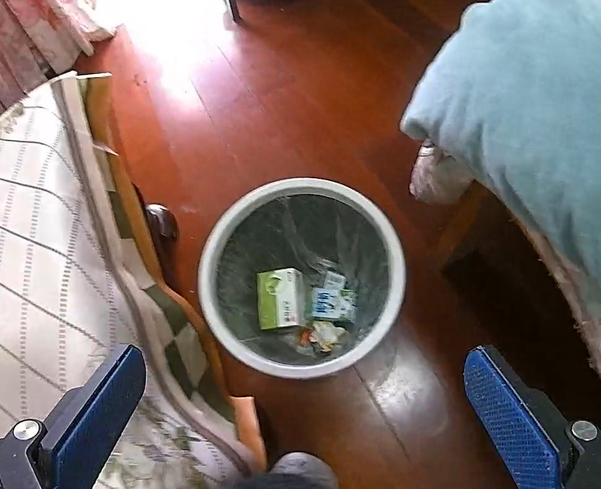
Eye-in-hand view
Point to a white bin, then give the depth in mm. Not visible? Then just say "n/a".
302,369, 413 mm
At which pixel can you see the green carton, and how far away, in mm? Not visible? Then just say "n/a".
281,299, 559 mm
